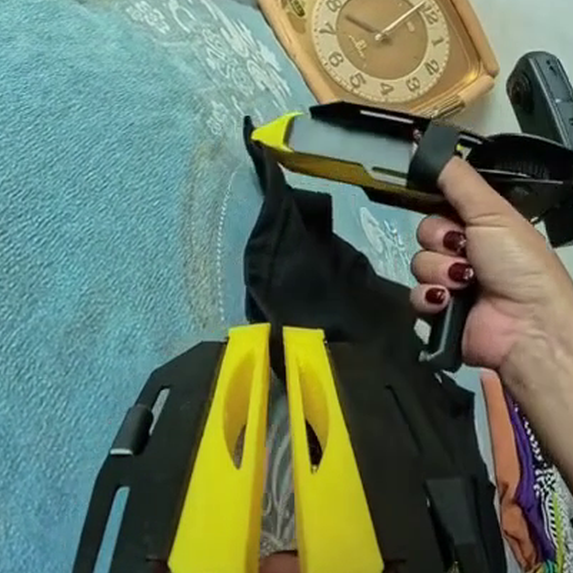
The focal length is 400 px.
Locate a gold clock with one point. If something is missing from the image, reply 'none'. [379, 26]
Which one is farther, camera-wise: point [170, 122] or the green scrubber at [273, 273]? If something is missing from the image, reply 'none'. none
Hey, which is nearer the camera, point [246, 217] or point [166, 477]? Point [166, 477]
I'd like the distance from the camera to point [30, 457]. Around 101 mm
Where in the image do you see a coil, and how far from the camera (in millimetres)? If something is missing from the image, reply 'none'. none
